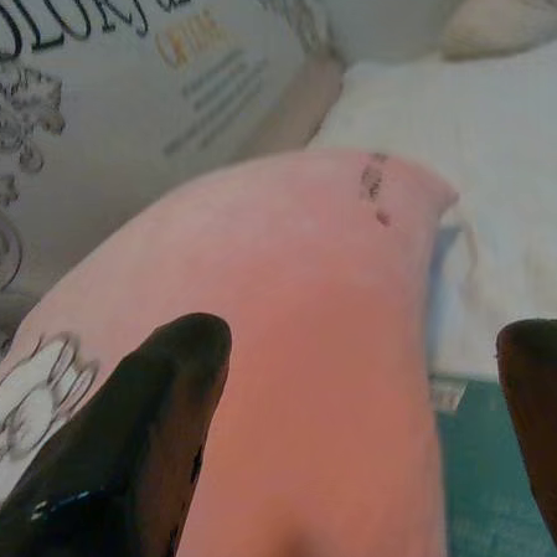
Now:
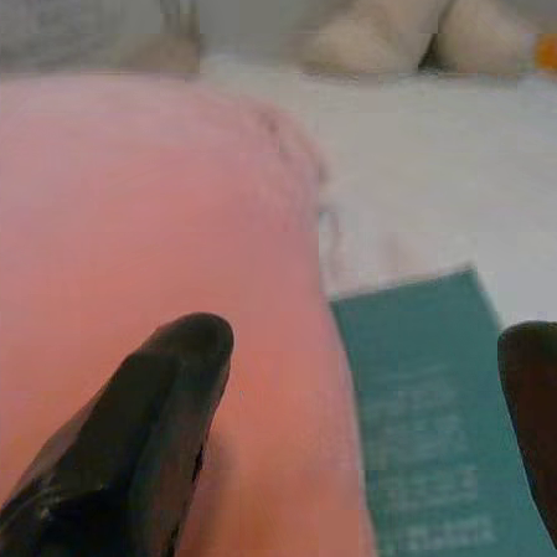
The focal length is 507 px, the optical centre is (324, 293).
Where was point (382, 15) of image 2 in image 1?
out of view
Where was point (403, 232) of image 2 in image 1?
[547, 241]
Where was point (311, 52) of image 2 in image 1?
[448, 40]
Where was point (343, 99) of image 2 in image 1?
[485, 85]
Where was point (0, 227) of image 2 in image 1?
hidden
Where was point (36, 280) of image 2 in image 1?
hidden
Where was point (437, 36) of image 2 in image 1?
out of view
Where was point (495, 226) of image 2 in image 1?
out of view
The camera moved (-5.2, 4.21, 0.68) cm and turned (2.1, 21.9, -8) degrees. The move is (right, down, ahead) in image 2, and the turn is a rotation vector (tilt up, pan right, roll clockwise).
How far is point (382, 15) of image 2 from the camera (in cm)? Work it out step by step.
In image 1: out of view, so can't triangulate
Depth by eye ≈ 97.2 cm
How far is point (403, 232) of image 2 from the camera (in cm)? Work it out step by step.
In image 1: (547, 241)
Lens distortion: small
Corrected for the turn = (547, 241) rotated by (-2.1, -21.9, 8) degrees = (344, 279)
Parallax in x = 344 - 403 = -59 px
Pixels from centre = 344 - 324 = 20 px
Depth = (focal length · move right - pixels from centre · move ahead) / parallax = (507 · (-5.2) - 20 · 0.68) / (-59) = (-2636.4 - 13.6) / (-59) = -2650 / (-59) = 44.9 cm
